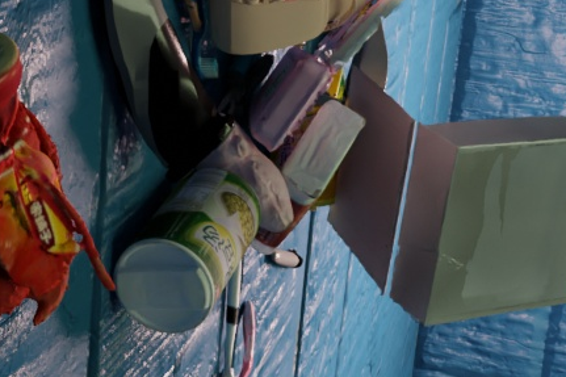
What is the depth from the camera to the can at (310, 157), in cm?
113.6
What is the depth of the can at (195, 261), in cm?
80.6
